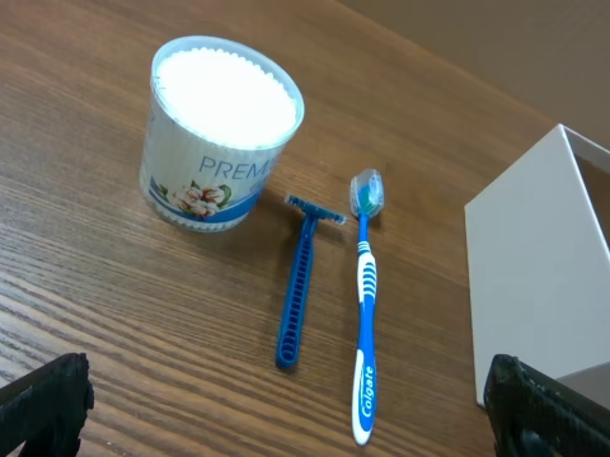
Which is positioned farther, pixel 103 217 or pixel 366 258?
pixel 366 258

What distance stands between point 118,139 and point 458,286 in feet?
0.869

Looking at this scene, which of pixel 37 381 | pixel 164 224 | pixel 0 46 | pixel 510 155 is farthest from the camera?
pixel 510 155

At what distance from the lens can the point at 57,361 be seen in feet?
0.276

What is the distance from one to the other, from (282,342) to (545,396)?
0.527 feet

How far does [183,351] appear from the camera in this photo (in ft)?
0.676

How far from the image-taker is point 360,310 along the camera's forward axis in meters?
0.254

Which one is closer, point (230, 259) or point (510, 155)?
point (230, 259)

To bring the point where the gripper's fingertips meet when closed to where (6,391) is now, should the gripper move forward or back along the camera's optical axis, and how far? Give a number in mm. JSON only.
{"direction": "back", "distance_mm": 24}

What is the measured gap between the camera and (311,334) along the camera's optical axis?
0.242 meters

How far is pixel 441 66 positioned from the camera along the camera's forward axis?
0.556 meters

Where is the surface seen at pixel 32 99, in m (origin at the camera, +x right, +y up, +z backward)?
(-0.175, 0.083, -0.256)

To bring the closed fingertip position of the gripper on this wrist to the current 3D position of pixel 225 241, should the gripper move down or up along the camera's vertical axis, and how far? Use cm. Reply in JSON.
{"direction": "up", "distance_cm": 2.6}

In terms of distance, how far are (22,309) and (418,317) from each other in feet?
0.758

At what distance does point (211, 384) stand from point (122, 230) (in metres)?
0.099

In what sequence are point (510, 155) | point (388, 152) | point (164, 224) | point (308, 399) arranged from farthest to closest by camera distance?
point (510, 155) > point (388, 152) > point (164, 224) > point (308, 399)

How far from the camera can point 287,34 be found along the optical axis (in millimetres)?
438

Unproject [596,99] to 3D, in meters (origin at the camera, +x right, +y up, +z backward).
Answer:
(0.403, 0.179, -0.580)

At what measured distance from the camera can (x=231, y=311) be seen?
0.752 ft

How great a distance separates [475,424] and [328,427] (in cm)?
10.0

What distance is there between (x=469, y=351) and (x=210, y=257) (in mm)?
186

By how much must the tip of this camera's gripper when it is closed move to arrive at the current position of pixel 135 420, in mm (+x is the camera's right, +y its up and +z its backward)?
(-72, -52, -85)

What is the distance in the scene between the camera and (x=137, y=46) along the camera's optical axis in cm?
32.9

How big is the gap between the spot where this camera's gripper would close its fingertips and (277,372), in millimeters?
132

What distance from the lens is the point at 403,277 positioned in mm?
299

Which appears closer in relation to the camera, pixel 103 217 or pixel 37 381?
pixel 37 381

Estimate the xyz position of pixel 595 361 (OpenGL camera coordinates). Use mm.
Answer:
(140, -64, -202)
